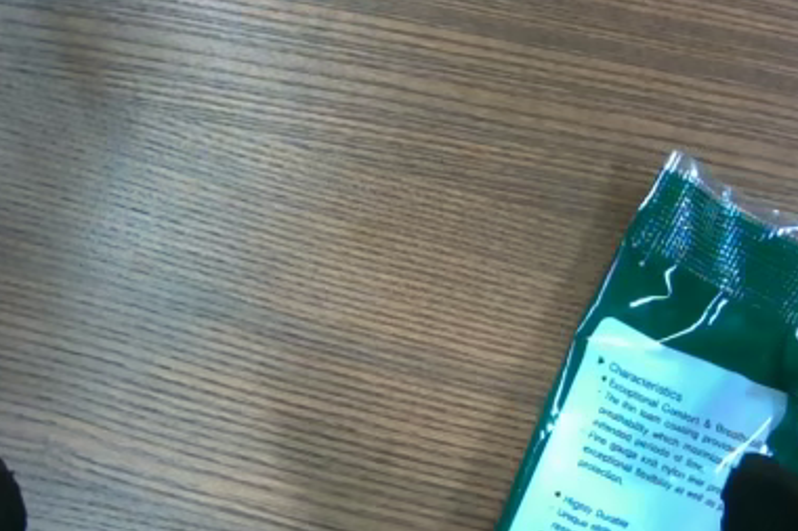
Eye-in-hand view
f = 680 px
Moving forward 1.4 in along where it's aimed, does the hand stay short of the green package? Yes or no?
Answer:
Yes
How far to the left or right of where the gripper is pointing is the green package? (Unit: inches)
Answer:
Laterally, the green package lies away from the gripper tips by 4 in right.
